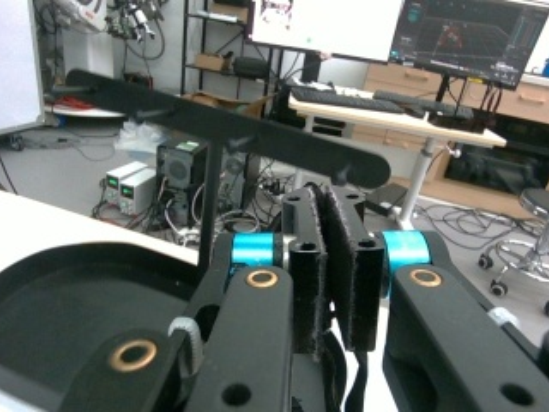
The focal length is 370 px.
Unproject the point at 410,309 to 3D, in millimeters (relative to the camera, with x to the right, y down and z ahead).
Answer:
(23, 17, 61)

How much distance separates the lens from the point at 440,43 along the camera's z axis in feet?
5.07

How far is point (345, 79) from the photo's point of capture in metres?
2.76

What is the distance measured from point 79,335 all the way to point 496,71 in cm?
173.7

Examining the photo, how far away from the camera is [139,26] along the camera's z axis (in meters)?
2.68

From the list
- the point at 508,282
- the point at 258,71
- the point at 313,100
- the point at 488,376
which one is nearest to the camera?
the point at 488,376

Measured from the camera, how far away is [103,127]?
9.150 ft

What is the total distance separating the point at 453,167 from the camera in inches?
95.44

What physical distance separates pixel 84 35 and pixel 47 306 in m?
2.79

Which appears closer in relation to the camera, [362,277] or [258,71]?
[362,277]

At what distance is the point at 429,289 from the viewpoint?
64 mm

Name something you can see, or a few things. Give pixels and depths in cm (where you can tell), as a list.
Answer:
- strap (359, 387)
- tray (47, 316): 31.6 cm
- crossbar (218, 126): 25.6 cm

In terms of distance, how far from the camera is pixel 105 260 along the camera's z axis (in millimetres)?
370

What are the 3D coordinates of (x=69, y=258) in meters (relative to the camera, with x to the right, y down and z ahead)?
(-0.195, 0.050, 0.357)

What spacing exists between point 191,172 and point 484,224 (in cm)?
179.3

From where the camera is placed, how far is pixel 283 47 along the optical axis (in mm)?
1557

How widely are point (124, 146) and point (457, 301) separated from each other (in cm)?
267.7
